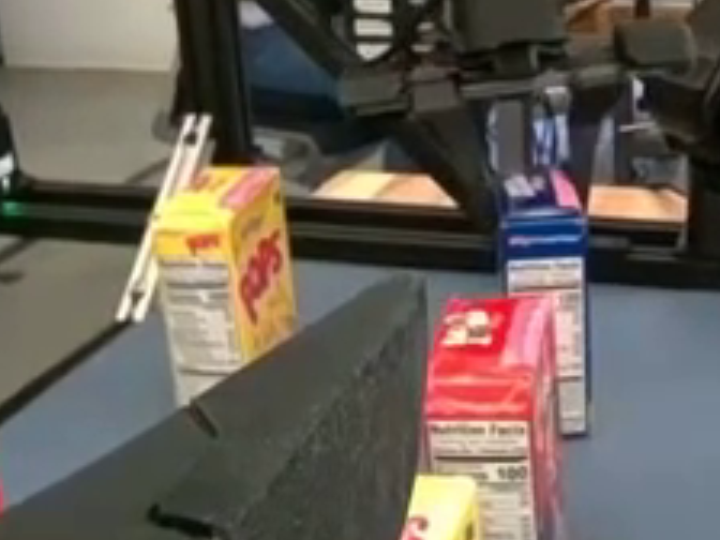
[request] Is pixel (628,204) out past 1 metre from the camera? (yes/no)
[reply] No.
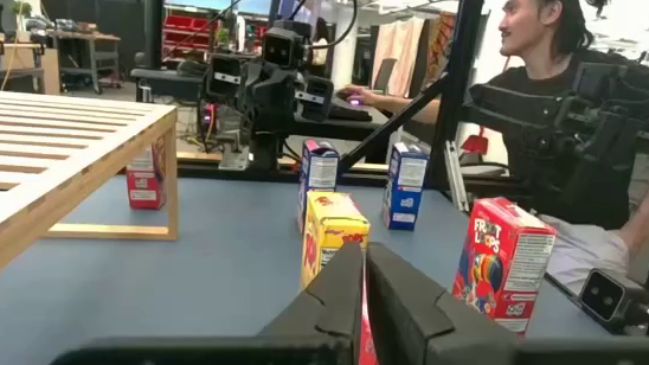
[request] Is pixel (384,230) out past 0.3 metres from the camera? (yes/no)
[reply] Yes.
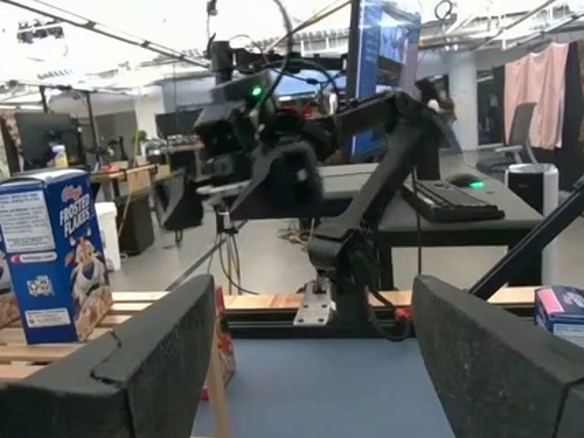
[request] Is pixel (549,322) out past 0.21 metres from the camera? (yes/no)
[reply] Yes.
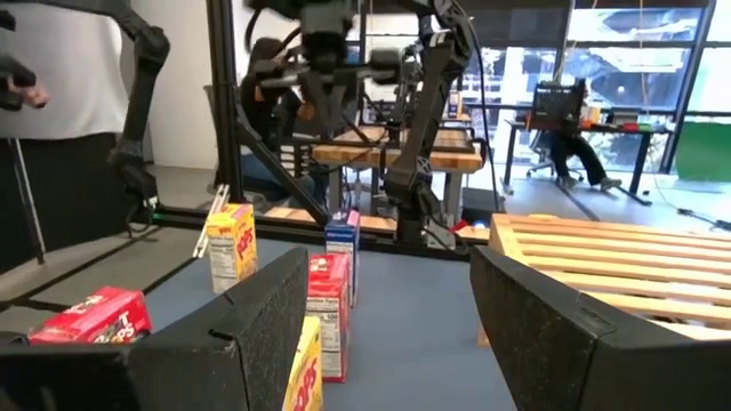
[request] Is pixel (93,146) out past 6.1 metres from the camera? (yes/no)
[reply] No.
